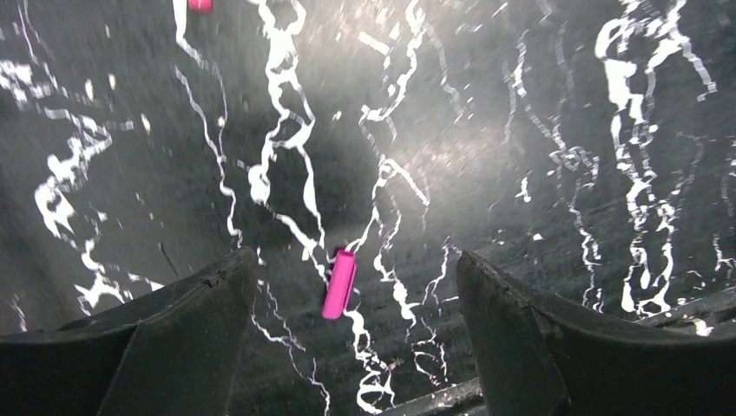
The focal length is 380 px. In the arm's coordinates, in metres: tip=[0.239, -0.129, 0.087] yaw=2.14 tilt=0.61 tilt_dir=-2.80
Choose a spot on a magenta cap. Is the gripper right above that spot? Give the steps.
Magenta cap: at (344, 269)
Going straight down, the gripper lands at: (337, 207)
Offset right in the image ≈ 0.003 m
Offset up in the image ≈ -0.036 m
Image right, in the arm's axes = (cos(yaw), sin(yaw)) = (cos(2.14), sin(2.14)) = (-0.539, 0.842)
Image up, in the arm's axes = (-sin(yaw), cos(yaw)) = (-0.842, -0.539)
Move = offset right × image right + offset up × image up = 0.003 × (-0.539, 0.842) + (-0.036) × (-0.842, -0.539) = (0.029, 0.022) m
Target = tip + move = (0.239, -0.129) + (0.029, 0.022) = (0.268, -0.107) m
Length of the move = √(0.029² + 0.022²) = 0.036 m
Lined up (within 0.02 m)? 0.036 ≥ 0.02, so no
